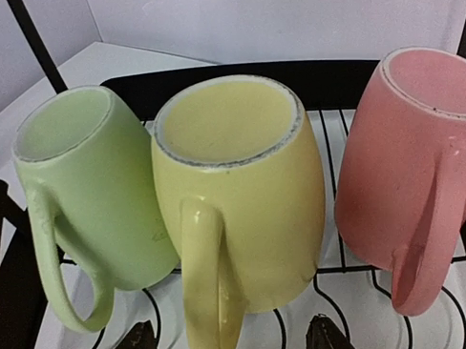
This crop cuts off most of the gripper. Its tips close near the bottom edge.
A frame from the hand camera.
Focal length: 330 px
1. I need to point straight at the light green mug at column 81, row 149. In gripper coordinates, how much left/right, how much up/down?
Left 6.0cm, up 4.1cm.
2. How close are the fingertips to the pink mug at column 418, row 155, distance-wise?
Around 9.8cm.
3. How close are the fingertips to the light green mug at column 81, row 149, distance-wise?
Around 9.2cm.
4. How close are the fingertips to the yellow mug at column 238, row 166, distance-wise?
Around 5.5cm.
